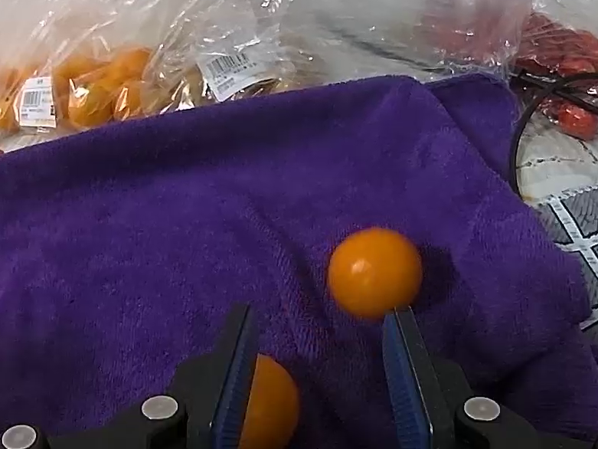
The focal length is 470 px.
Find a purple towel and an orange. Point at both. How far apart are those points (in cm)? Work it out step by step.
Purple towel: at (44, 284), depth ≈ 19.2 cm
Orange: at (376, 263), depth ≈ 14.7 cm
Gap in the image plane ≈ 14.8 cm
Depth gap = 19.2 − 14.7 = 4.5 cm
Straight-line distance = √(gap in the image plane² + depth gap²) = √(14.8² + 4.5²) = 15.5 cm
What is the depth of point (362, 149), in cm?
22.2
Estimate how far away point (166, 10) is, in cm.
29.2
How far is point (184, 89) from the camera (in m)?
0.267
